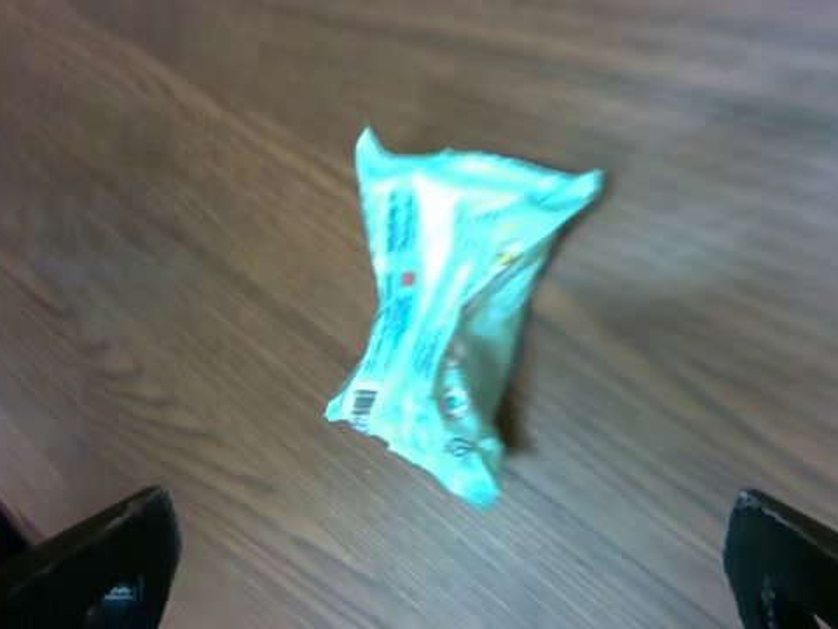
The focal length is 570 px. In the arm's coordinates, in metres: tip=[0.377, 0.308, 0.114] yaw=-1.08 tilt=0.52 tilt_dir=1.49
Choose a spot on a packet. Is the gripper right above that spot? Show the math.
Packet: pixel (467, 212)
Where the gripper would land: (596, 361)
Gap right in the picture ≈ -0.039 m
Gap up in the picture ≈ 0.053 m
Picture right, in the arm's axes = (cos(yaw), sin(yaw)) = (cos(-1.08), sin(-1.08)) = (0.471, -0.882)
Picture up, in the arm's axes = (-sin(yaw), cos(yaw)) = (0.882, 0.471)
Move = gap right × picture right + gap up × picture up = -0.039 × (0.471, -0.882) + 0.053 × (0.882, 0.471) = (0.028, 0.059) m
Target = tip + move = (0.377, 0.308) + (0.028, 0.059) = (0.405, 0.367) m
Length of the move = √(0.028² + 0.059²) = 0.065 m
Lined up (within 0.02 m)? 0.065 ≥ 0.02, so no
